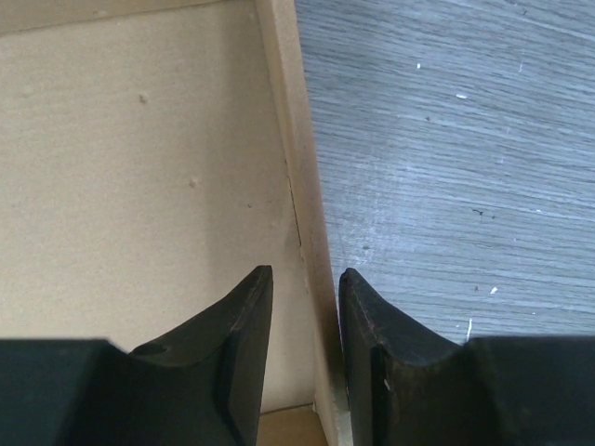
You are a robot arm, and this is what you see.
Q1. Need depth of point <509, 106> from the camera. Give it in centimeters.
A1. 16.3 centimeters.

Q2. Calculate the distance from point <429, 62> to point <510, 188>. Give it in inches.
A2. 2.6 inches.

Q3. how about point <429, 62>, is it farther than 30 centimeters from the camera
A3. No.

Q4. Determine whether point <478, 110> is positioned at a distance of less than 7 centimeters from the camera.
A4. No.

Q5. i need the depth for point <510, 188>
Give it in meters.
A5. 0.173 meters.

